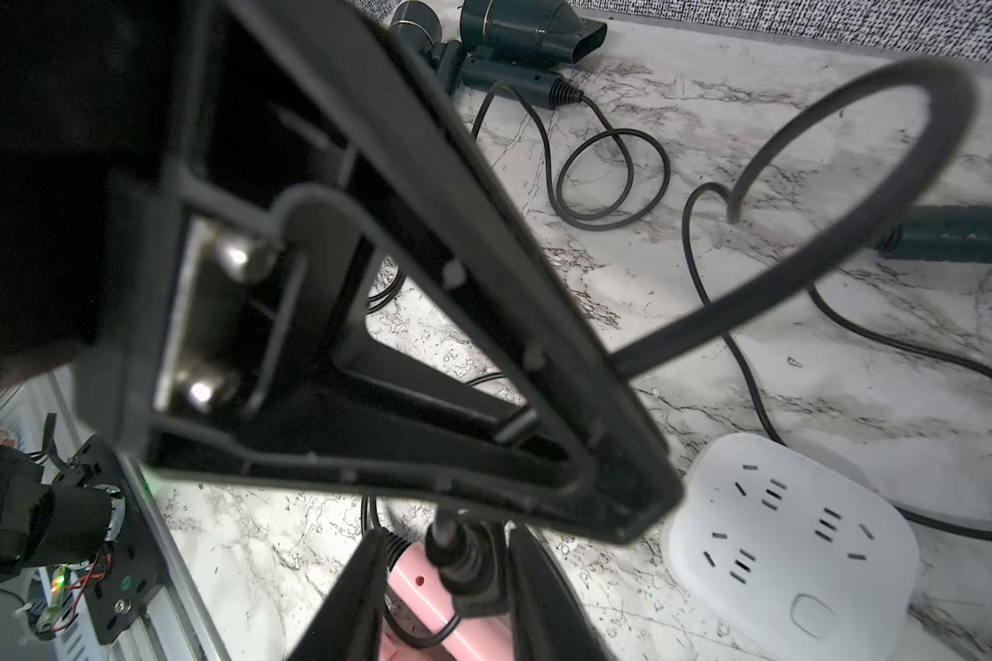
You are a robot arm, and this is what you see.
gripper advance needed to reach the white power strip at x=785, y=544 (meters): 0.081
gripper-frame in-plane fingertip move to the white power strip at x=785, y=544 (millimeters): right by 185 / down by 104
